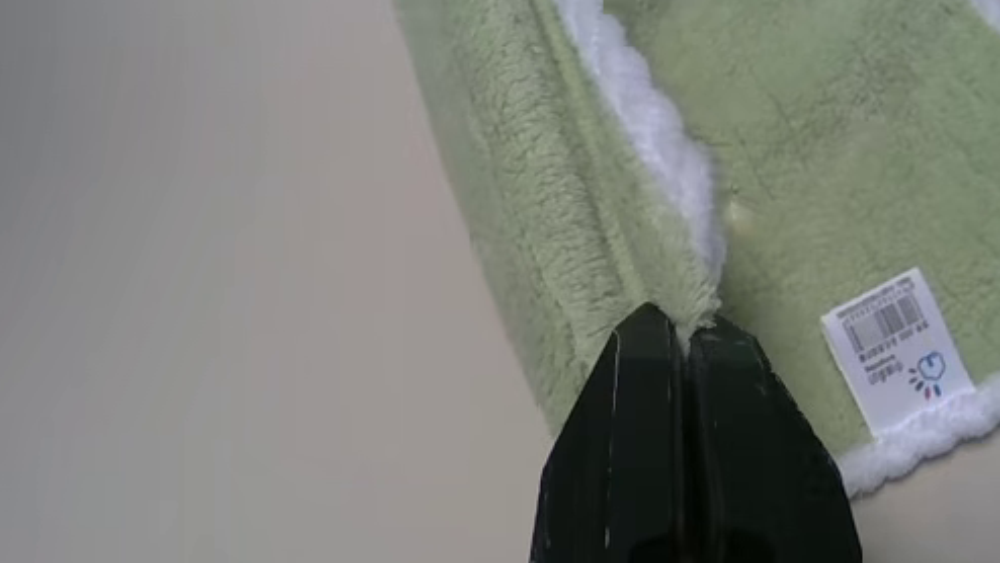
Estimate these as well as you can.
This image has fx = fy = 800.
The span of the small printed label from edge to edge is 1.0in.
